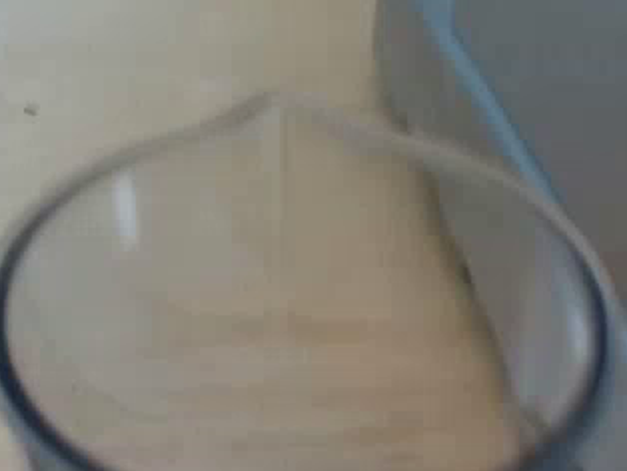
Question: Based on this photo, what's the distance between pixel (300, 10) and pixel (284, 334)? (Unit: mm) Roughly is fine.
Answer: 158

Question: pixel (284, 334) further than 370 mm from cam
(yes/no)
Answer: no

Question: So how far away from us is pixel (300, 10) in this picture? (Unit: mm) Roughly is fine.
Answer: 394

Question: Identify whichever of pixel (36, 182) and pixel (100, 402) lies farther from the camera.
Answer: pixel (36, 182)

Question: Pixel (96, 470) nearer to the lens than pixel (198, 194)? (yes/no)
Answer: yes

